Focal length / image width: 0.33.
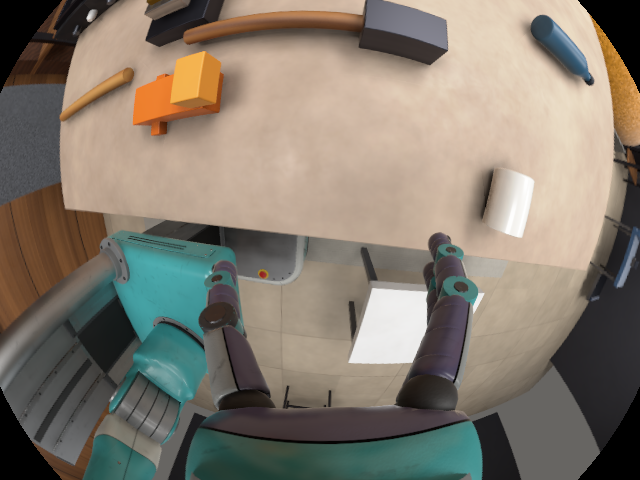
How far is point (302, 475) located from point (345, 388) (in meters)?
2.121

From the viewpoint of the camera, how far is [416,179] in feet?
0.835

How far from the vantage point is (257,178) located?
0.266m

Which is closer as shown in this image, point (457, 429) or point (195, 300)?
point (457, 429)

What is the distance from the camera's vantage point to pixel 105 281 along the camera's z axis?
21.2 centimetres

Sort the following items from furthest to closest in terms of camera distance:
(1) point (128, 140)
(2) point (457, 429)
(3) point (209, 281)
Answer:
(1) point (128, 140)
(3) point (209, 281)
(2) point (457, 429)

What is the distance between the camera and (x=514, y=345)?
143.6 centimetres

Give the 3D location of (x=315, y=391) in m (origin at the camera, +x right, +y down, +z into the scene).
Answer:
(-0.043, 1.458, 1.682)

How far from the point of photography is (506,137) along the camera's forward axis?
8.34 inches

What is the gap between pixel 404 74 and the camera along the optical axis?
0.200m

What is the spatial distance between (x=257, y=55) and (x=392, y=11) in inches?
7.06

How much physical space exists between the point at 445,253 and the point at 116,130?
517 mm

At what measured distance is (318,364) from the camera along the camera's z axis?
1486 mm

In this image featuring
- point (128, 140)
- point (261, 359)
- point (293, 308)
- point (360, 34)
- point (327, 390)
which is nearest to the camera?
point (360, 34)

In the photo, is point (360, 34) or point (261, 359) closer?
point (360, 34)

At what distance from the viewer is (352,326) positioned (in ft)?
3.338

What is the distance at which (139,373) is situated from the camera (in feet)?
0.632

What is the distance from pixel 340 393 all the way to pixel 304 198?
2.103m

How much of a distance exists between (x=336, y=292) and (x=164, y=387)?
41.16 inches

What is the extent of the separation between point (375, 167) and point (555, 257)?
514 millimetres

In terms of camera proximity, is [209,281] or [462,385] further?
[462,385]

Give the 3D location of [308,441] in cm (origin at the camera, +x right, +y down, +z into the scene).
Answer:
(-0.2, 3.6, 2.6)

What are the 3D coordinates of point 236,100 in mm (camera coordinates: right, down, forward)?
(-111, -186, 225)
